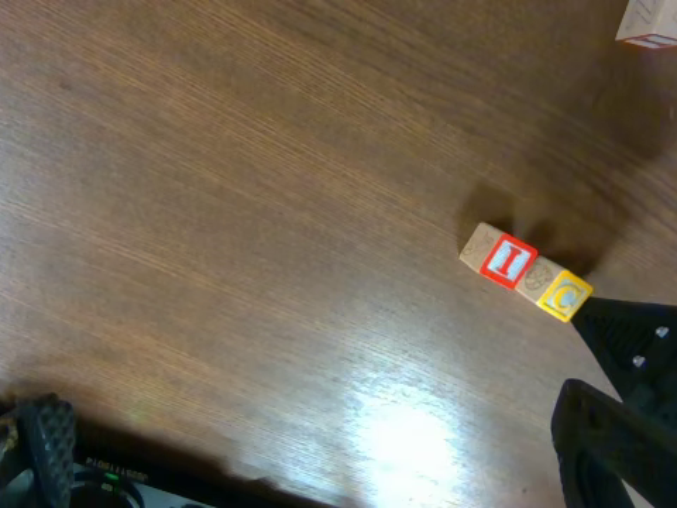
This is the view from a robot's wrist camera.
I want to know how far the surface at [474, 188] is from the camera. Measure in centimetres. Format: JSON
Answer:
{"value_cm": 31.8}
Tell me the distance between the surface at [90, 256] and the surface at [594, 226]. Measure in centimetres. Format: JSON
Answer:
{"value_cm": 34.9}
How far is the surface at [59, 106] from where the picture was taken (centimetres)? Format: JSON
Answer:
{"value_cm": 25.5}
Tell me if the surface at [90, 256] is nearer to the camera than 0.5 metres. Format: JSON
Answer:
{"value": true}
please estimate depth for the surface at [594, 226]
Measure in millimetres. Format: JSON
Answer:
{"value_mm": 343}
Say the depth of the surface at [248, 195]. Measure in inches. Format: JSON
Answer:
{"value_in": 11.5}
